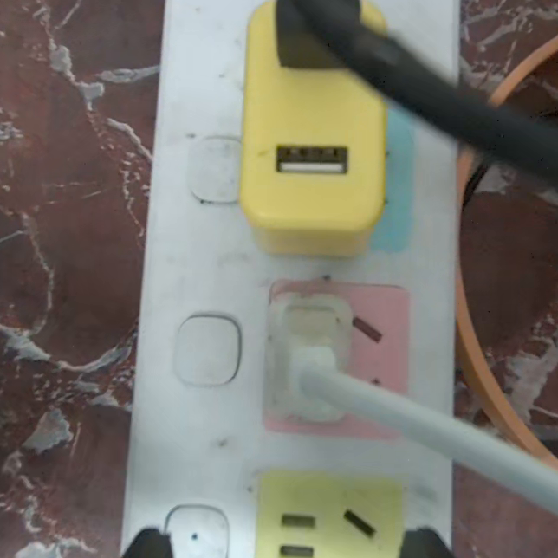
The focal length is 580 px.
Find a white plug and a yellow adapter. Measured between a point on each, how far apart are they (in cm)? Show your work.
White plug: at (312, 322), depth ≈ 14.3 cm
Yellow adapter: at (312, 120), depth ≈ 10.3 cm
Difference in the image plane ≈ 3.9 cm
Depth difference = 14.3 - 10.3 = 4.0 cm
Total distance = sqrt(difference in the image plane^2 + depth difference^2) = sqrt(3.9^2 + 4.0^2) = 5.6 cm
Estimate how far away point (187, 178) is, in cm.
15.0
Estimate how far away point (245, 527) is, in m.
0.14
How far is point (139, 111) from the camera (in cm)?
18.3
